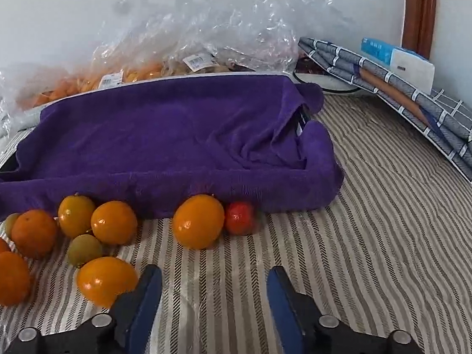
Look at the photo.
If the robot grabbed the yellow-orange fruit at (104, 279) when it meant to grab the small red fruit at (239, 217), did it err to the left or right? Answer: left
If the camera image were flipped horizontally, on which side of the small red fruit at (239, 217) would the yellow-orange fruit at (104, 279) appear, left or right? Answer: right
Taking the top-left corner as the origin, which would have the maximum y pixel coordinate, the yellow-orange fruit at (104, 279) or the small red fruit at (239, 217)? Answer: the yellow-orange fruit
